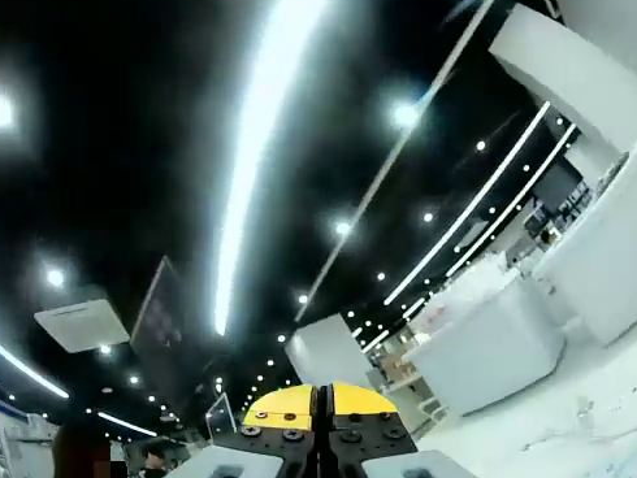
<question>Depth estimate for point [351, 199], please. Roughly is fine.</question>
<answer>Roughly 345 centimeters.</answer>
<question>Work out how far point [170, 346] is from point [427, 272]. Roughly is fine.</question>
<answer>Roughly 569 centimeters.</answer>
<question>distance from camera to point [326, 90]? Roughly is fine.</question>
<answer>Roughly 219 centimeters.</answer>
<question>What's the extra depth of point [427, 272] beyond point [386, 53]? Roughly is fine.</question>
<answer>Roughly 364 centimeters.</answer>
<question>closer to camera: point [271, 59] or point [183, 346]?</question>
<answer>Point [183, 346].</answer>
<question>Next, the distance between point [386, 53] and point [183, 346]. Roughly is fine.</question>
<answer>Roughly 266 centimeters.</answer>
